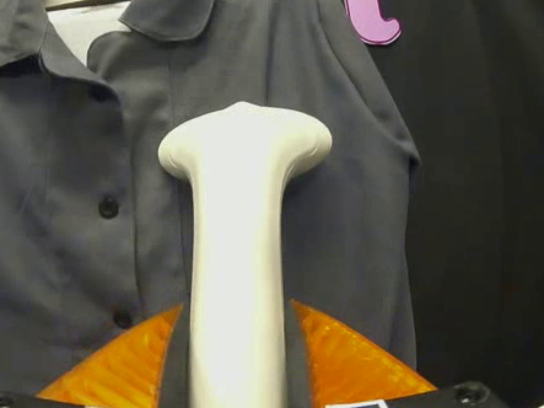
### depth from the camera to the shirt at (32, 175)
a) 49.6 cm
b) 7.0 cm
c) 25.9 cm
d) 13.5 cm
c) 25.9 cm

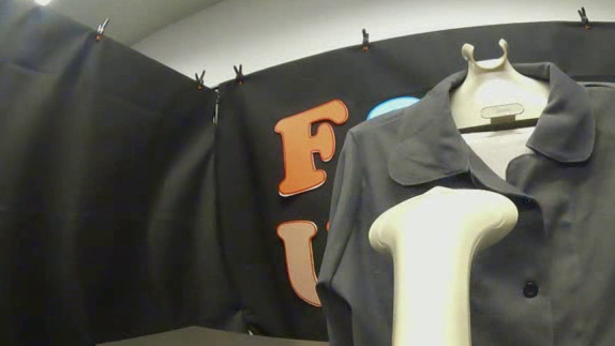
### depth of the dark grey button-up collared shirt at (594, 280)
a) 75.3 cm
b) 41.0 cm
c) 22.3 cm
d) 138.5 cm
c) 22.3 cm

